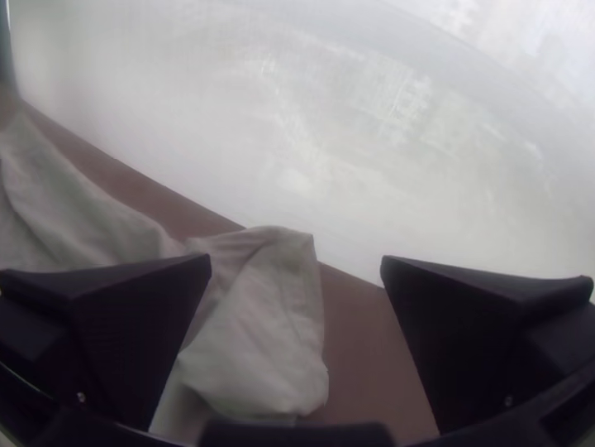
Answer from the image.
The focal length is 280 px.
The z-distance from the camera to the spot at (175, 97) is 34.8 cm.
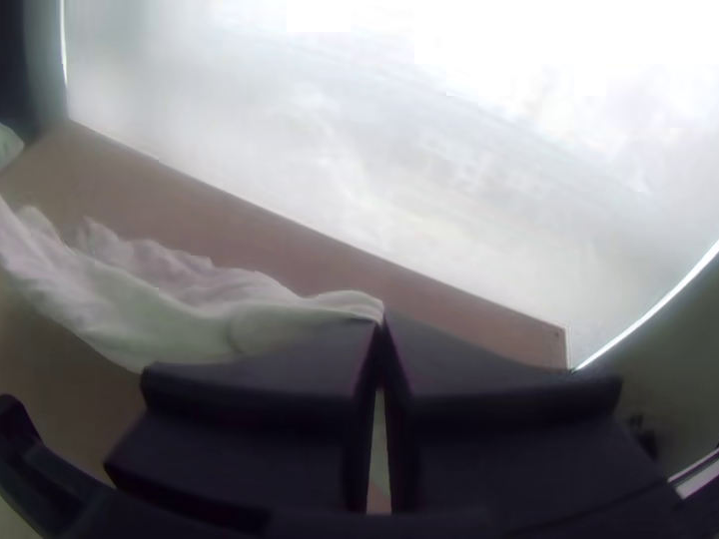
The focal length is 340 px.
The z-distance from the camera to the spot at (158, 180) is 52.6 cm.
